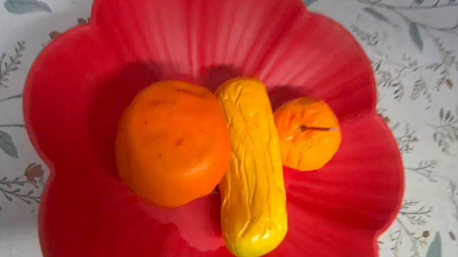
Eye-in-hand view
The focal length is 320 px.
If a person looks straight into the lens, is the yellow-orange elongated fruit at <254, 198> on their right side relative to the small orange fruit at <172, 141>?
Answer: no
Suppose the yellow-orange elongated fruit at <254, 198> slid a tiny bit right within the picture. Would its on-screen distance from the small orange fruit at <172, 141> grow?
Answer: yes
